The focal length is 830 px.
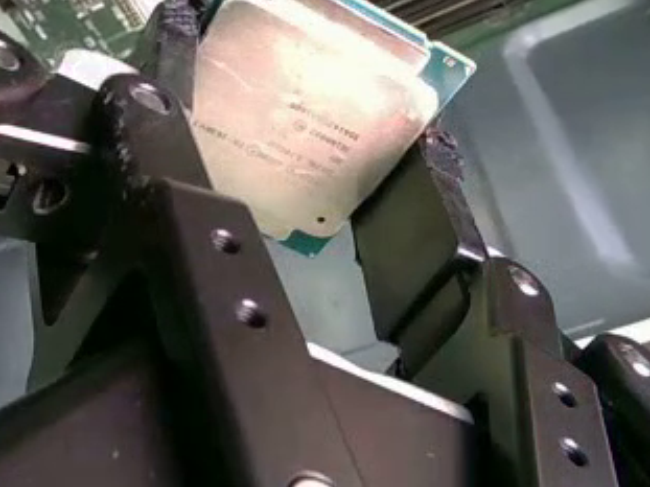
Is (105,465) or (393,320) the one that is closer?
(105,465)

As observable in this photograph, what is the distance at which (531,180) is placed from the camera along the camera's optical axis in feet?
0.82

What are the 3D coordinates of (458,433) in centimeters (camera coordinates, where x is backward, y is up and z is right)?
(-9.6, -2.1, 1.5)

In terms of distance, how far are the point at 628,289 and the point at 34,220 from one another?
152 mm

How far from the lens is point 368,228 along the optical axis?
0.15 metres

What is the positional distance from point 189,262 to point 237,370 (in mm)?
14

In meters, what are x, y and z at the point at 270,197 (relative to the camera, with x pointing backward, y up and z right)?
(-0.156, 0.009, -0.010)

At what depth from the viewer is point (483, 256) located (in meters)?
0.13

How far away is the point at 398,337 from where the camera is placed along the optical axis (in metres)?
0.14

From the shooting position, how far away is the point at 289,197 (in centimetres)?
15.6

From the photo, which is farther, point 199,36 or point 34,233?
point 199,36

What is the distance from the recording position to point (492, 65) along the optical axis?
11.64 inches

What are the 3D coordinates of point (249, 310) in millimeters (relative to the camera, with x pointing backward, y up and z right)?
(-81, -6, -7)

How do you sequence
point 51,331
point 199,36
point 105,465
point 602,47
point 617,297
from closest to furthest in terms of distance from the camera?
point 105,465 → point 51,331 → point 199,36 → point 617,297 → point 602,47

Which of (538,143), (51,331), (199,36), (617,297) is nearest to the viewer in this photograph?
(51,331)

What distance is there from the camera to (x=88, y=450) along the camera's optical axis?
0.07 metres

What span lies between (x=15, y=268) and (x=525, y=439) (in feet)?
0.94

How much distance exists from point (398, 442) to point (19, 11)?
0.25m

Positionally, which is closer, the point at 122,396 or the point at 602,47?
the point at 122,396

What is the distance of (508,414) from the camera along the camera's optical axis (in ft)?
0.32

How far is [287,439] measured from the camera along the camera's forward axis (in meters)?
0.07

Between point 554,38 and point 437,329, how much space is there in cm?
20.2
